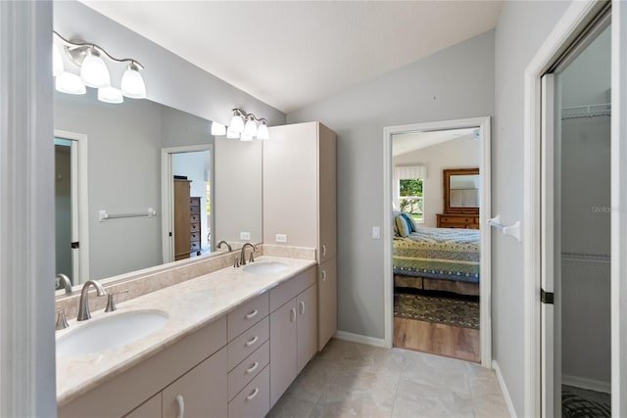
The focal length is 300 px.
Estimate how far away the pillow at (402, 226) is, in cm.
436.3
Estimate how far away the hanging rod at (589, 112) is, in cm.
145.5
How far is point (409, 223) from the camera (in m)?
4.80
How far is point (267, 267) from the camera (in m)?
2.37
